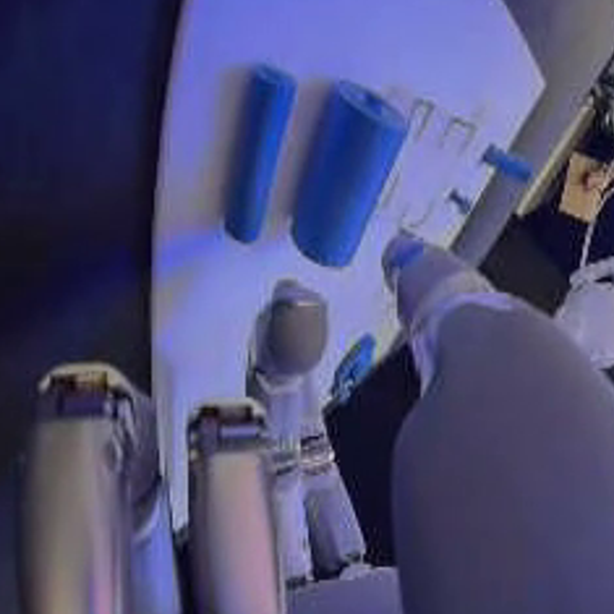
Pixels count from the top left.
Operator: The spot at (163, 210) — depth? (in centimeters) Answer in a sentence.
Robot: Seen from the camera, the spot at (163, 210) lies at a depth of 12 cm.
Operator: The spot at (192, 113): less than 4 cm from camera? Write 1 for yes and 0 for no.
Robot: 0
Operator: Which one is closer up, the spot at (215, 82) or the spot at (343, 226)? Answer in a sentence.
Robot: Of the spot at (215, 82) and the spot at (343, 226), the shallower in depth is the spot at (215, 82).
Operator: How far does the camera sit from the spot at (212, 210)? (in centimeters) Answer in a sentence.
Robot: The camera is separated from the spot at (212, 210) by 13 cm.
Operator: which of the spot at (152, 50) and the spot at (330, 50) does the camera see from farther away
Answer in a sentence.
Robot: Ranking the spot at (152, 50) and the spot at (330, 50) by depth, the farther comes out as the spot at (330, 50).
